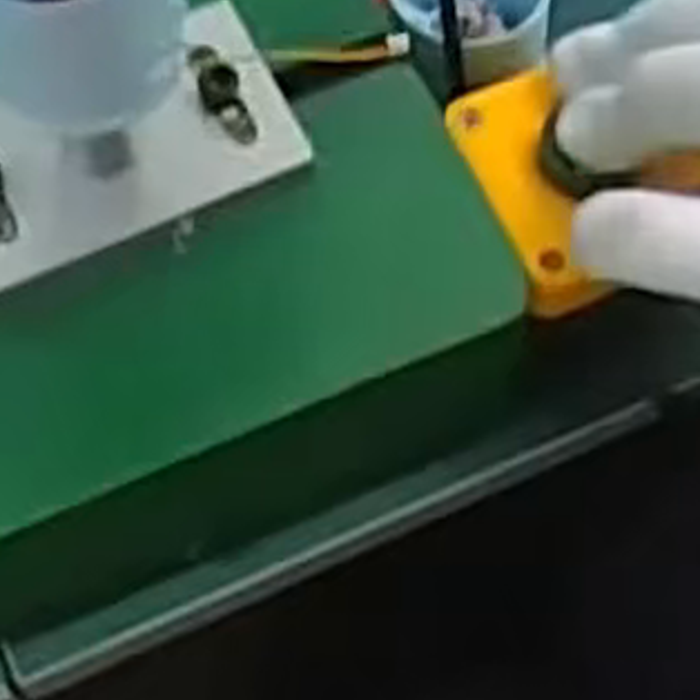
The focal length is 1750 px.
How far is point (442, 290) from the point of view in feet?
1.549

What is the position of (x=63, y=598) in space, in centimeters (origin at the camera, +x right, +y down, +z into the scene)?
(-8.0, 6.9, 50.3)

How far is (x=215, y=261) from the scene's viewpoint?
0.476 metres

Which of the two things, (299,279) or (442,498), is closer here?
(299,279)

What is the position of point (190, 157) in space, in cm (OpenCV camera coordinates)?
(-4.4, -5.3, 47.9)

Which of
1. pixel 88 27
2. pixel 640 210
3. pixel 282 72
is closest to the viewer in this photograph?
pixel 88 27

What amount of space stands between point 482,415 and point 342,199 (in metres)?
0.086

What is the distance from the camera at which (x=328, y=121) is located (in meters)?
0.485

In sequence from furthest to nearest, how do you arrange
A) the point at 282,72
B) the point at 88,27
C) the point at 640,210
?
the point at 282,72 > the point at 640,210 > the point at 88,27

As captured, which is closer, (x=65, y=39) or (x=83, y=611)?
(x=65, y=39)

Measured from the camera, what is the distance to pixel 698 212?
1.417 feet

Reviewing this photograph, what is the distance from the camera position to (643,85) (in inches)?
17.66

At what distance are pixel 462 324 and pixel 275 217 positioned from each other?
59 millimetres

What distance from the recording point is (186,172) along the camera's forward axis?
0.478m

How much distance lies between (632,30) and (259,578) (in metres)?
0.193

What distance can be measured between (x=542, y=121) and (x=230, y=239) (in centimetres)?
9.7

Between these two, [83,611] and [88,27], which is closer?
[88,27]

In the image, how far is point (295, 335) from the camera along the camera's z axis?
473mm

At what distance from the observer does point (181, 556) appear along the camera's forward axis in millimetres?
513

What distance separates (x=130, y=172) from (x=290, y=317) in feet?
0.197

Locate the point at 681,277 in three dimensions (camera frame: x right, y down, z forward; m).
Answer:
(0.083, -0.018, 0.437)

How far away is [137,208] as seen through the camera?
0.476 meters
